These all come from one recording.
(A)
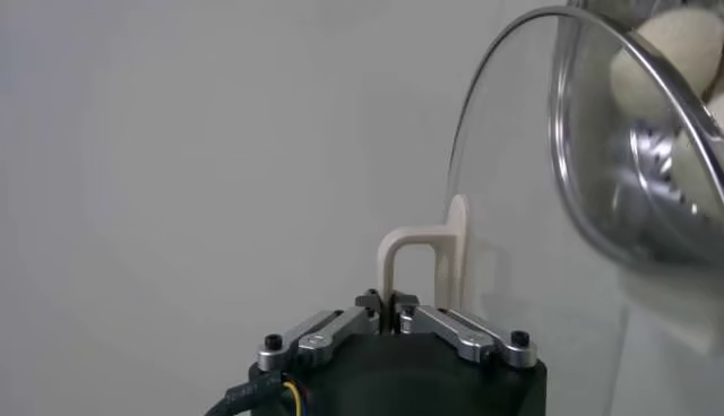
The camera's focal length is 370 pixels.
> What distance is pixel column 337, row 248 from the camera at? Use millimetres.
538
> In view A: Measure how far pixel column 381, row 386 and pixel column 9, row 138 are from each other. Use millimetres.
674
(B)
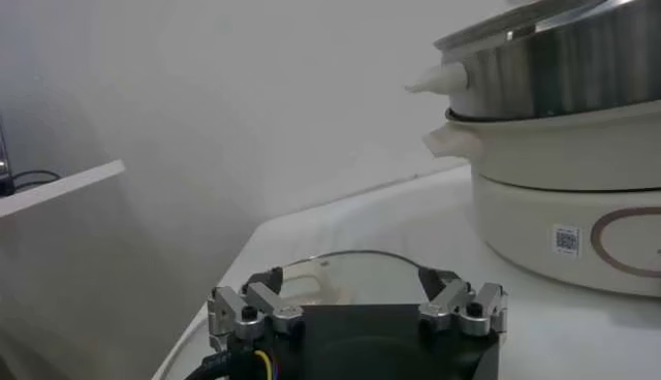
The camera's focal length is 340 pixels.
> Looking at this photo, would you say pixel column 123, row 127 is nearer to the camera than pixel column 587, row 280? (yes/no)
no
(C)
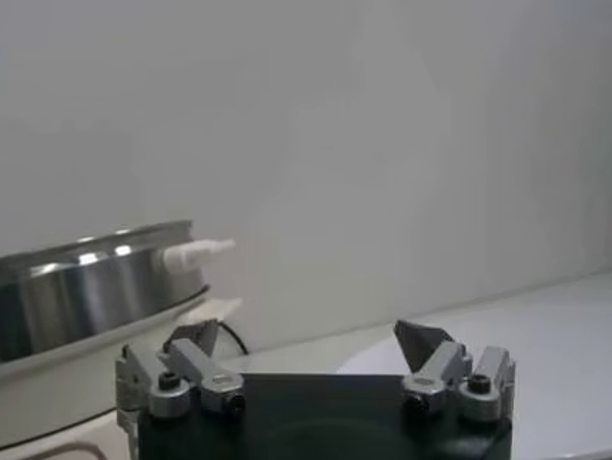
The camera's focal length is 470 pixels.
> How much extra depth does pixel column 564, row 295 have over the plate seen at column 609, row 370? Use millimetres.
277
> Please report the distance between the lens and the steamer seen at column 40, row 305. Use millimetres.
332
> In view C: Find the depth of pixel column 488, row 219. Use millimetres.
736
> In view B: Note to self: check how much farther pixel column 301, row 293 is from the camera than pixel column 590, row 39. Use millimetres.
120
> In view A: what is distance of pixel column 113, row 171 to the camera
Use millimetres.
534
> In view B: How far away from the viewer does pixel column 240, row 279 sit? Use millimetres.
491
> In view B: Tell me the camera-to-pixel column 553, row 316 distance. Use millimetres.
259
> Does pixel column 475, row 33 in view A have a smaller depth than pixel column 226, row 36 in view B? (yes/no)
yes
